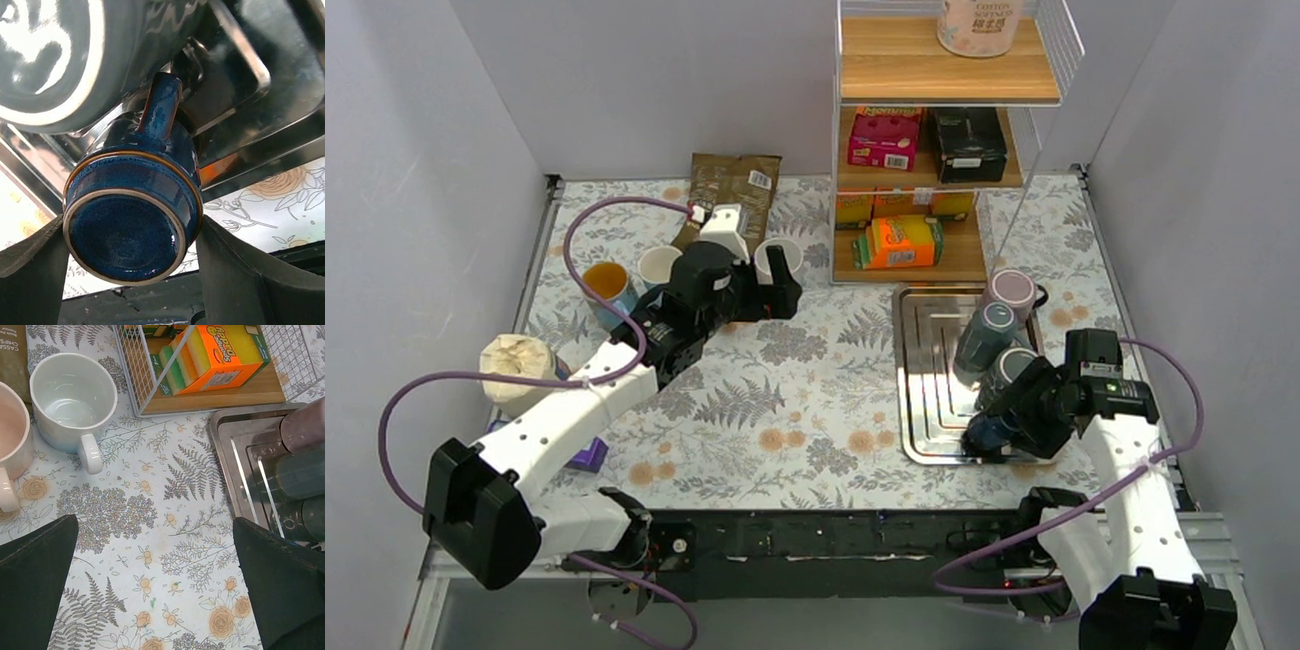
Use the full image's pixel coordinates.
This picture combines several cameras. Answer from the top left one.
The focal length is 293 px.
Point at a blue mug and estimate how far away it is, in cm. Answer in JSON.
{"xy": [125, 246], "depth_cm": 12.0}
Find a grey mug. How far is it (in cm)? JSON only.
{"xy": [10, 52], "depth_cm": 8.7}
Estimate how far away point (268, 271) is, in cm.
7.5
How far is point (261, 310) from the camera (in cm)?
6.9
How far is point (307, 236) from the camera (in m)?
0.195
